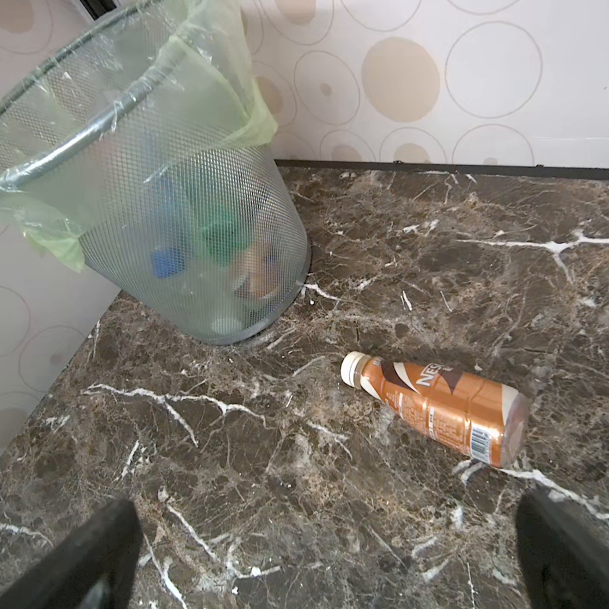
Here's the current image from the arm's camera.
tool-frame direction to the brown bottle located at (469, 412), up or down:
down
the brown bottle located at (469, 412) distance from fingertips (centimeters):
23
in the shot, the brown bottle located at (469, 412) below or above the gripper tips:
above
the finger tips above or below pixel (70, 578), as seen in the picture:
above
